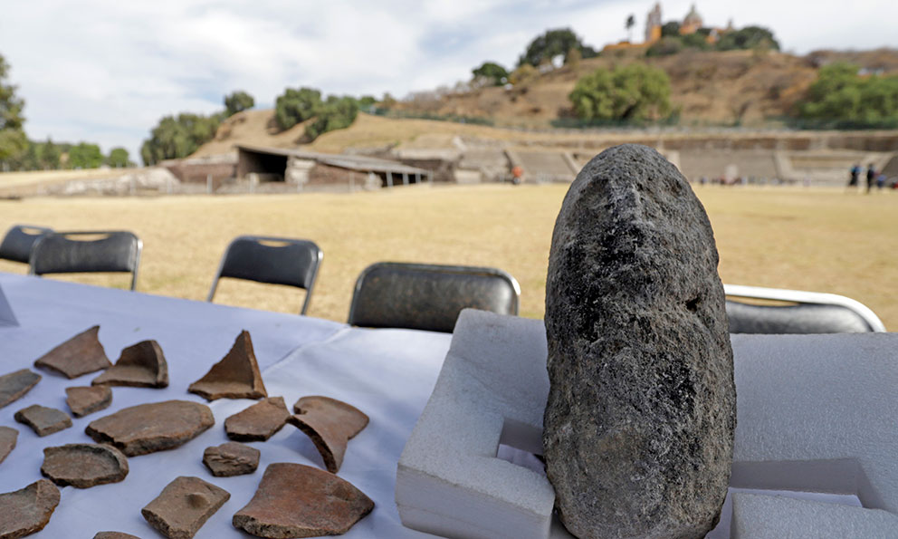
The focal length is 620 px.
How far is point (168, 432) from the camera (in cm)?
109.3
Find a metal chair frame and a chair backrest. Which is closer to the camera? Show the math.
Metal chair frame: at (284, 240), depth ~ 227.4 cm
Chair backrest: at (428, 294), depth ~ 187.6 cm
Compare the depths: 187.6 < 227.4
Closer: chair backrest
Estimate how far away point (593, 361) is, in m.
0.865
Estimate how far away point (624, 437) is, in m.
0.842
